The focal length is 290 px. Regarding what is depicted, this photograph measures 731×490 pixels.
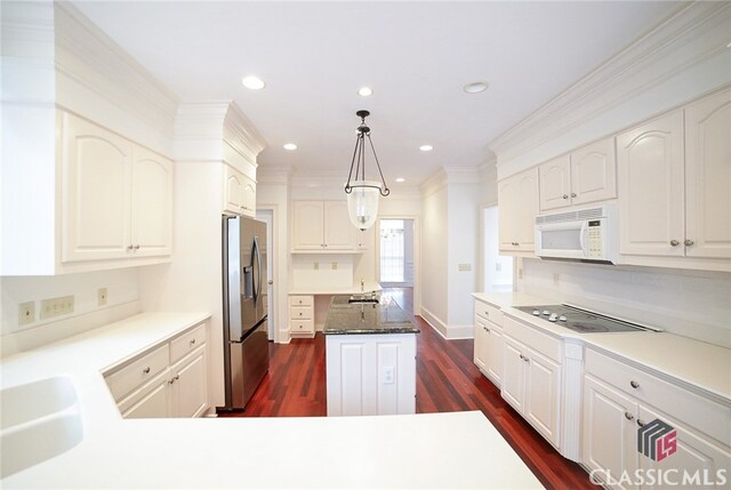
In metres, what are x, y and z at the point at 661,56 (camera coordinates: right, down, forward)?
(1.64, -1.04, 1.58)

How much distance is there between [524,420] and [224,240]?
297cm

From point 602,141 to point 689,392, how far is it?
5.17ft

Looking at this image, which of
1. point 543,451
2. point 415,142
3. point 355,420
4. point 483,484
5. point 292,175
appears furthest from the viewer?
point 292,175

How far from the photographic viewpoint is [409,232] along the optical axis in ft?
33.3

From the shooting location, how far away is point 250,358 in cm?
276

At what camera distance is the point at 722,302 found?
157 cm

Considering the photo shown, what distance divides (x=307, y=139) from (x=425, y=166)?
73.4 inches

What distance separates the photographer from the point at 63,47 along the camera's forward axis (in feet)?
4.89

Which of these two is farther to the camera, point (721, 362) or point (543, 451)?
point (543, 451)

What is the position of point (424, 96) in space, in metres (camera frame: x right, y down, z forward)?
(0.46, -1.16, 2.24)

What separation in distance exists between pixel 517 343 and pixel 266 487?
2255mm

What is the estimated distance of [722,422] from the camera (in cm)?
113

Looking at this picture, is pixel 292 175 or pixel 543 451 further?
pixel 292 175

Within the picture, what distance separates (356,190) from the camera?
87.3 inches

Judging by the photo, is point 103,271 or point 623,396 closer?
point 623,396

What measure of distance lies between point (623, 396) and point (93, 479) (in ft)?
7.27

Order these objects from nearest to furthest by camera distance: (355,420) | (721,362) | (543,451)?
(355,420)
(721,362)
(543,451)

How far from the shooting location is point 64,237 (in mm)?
1485

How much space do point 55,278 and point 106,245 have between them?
1.29 ft

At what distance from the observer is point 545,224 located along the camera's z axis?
2416 mm

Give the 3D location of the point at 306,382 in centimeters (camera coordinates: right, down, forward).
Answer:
(-64, 149, 312)

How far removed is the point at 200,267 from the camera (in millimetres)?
2461
